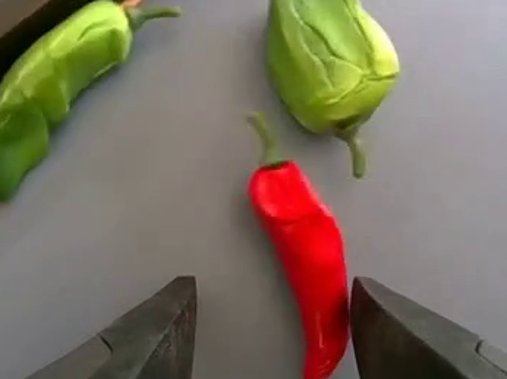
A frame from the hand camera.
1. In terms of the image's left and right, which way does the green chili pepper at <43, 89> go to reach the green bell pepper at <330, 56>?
right
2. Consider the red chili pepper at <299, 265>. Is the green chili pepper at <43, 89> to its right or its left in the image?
left
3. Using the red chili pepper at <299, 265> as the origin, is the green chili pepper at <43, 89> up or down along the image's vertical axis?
up
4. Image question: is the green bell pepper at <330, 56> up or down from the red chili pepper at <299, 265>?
up
